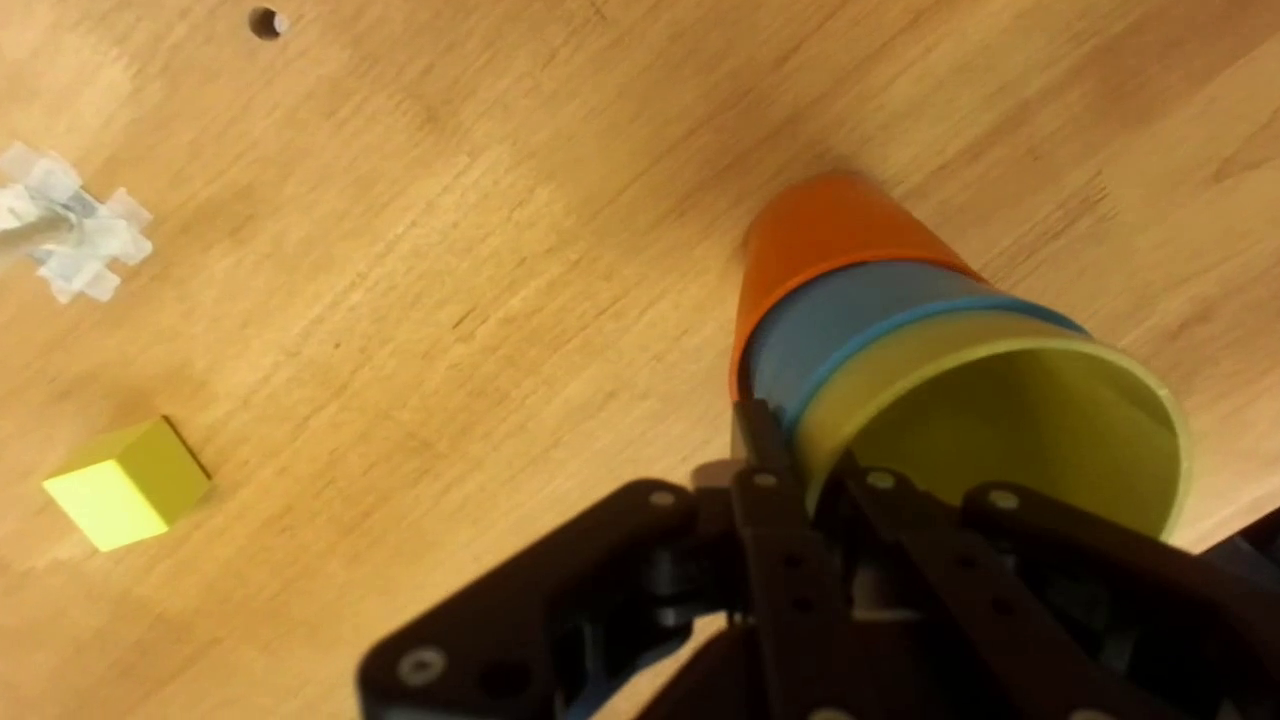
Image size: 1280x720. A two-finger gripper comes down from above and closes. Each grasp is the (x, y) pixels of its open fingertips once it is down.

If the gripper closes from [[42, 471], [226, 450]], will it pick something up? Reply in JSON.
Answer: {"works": true}

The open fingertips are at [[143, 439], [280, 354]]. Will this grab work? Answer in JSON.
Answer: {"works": false, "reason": "finger_hits_object"}

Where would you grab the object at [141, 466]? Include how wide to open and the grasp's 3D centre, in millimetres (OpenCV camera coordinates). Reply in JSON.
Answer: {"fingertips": [[121, 383], [150, 544]], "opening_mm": 75, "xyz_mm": [-194, 40, 281]}

